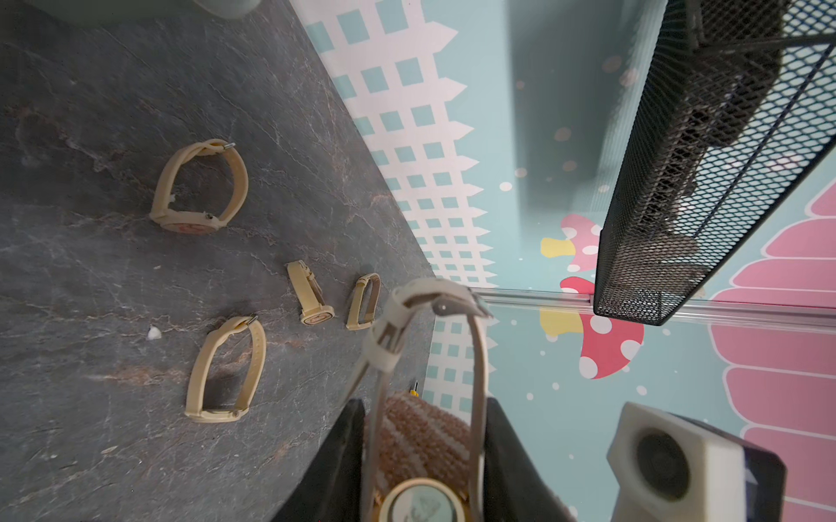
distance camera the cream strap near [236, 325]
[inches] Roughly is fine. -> About 9 in.
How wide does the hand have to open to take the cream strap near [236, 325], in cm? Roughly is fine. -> About 5 cm.
